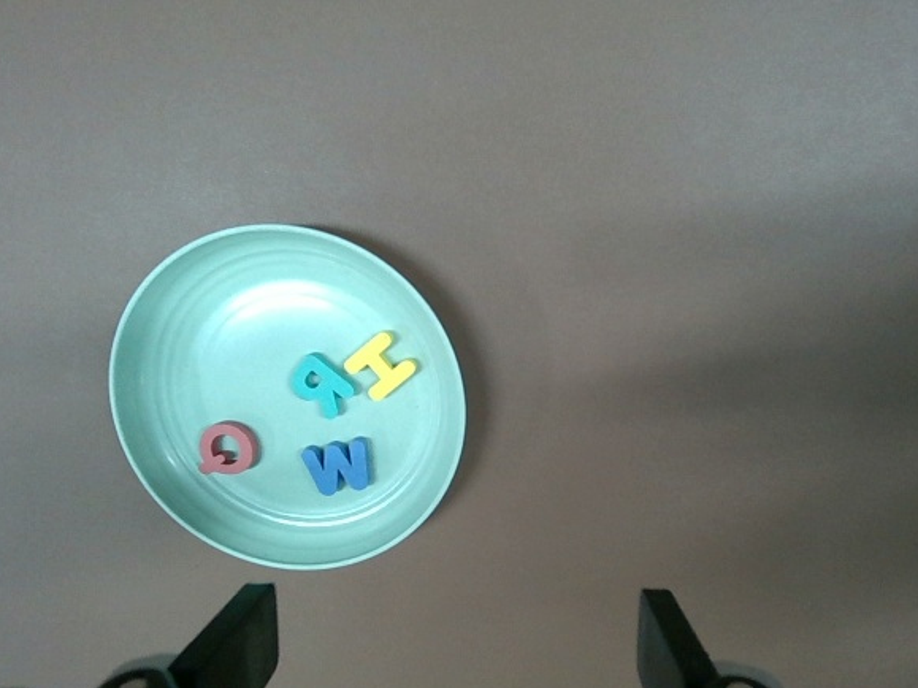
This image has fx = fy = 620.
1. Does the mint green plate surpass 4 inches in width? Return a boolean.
true
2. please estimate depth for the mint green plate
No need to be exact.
14 inches
